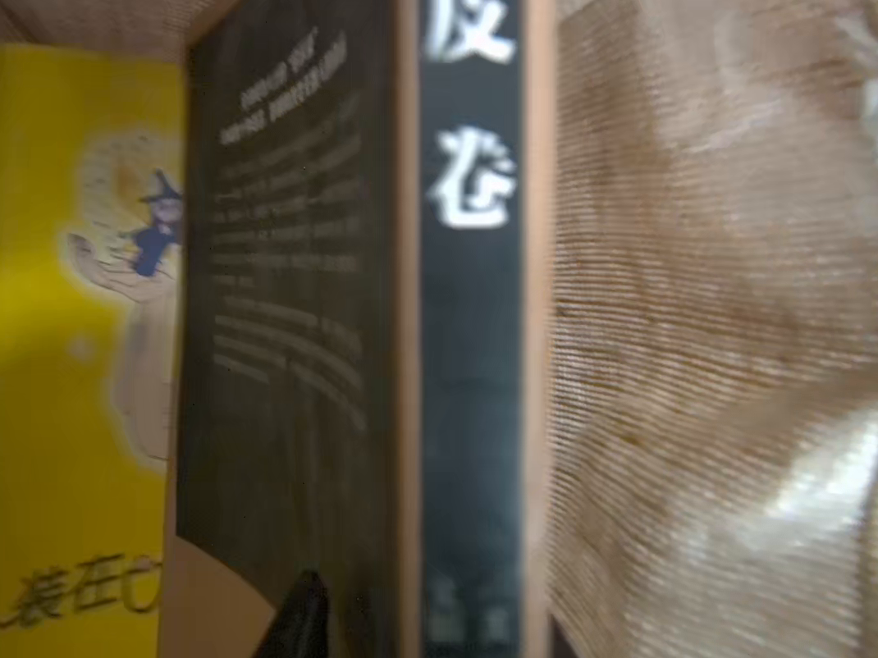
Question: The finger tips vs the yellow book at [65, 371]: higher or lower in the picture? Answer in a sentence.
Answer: The finger tips are lower in the picture.

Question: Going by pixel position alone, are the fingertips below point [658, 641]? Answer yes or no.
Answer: No.

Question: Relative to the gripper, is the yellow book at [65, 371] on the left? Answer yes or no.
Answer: yes

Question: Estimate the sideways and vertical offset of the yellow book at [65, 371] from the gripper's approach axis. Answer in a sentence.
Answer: The gripper should go 0.117 m to the left and 0.023 m down.

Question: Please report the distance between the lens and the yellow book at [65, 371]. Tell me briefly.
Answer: Around 0.187 m.

